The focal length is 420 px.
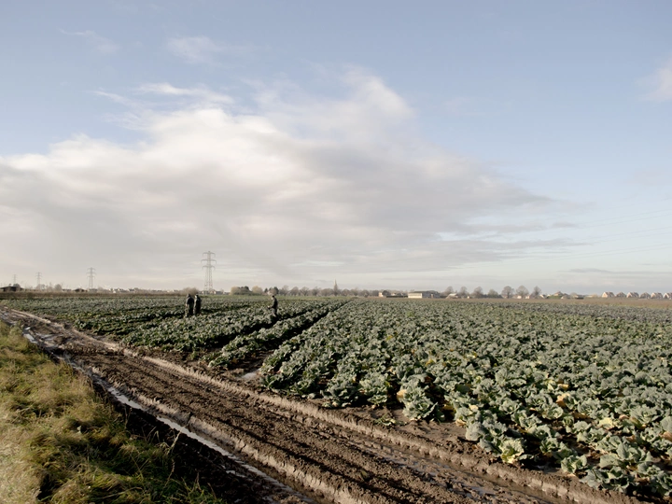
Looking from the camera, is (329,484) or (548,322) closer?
(329,484)

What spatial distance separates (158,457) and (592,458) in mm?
6709

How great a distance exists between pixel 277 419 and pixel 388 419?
2.30m

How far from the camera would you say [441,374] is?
10.2 meters

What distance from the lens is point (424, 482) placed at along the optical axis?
591cm

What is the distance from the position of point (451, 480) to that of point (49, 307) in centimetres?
5110

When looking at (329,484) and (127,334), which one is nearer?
(329,484)

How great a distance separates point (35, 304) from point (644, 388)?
6145 cm

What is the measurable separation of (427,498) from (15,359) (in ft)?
43.9

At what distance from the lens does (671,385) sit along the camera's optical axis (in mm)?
8586

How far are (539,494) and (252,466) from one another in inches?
164

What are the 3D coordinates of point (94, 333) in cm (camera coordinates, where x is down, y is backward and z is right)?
(482, -2473, -1424)

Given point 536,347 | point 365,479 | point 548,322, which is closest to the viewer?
point 365,479

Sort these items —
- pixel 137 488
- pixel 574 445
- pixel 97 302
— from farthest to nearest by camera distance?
1. pixel 97 302
2. pixel 574 445
3. pixel 137 488

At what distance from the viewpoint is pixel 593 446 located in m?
6.88

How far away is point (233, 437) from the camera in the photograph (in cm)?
757

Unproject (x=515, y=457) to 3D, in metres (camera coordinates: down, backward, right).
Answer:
(3.11, -6.33, 2.72)

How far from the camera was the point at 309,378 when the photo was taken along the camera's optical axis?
10969 mm

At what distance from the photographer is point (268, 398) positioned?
10.5 meters

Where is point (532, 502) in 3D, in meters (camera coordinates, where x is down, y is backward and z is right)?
(3.30, -5.52, 2.59)

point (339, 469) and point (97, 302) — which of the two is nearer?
point (339, 469)

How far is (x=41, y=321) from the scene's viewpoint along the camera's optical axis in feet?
107

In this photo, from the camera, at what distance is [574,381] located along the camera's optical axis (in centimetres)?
966
